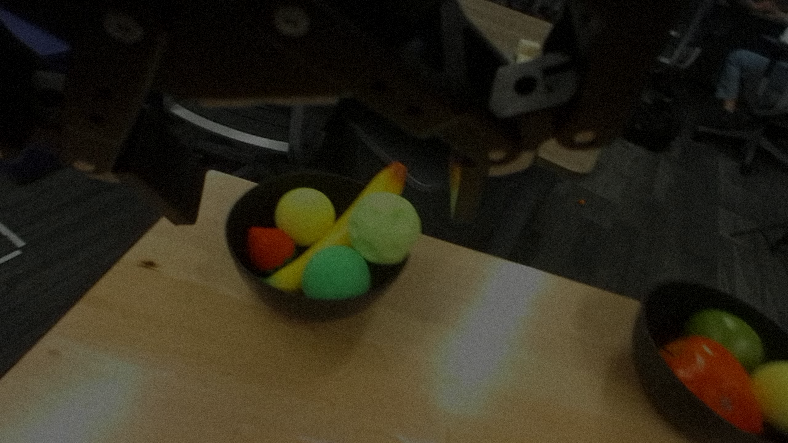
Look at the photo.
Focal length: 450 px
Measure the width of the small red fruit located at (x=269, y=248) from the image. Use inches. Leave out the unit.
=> 1.8
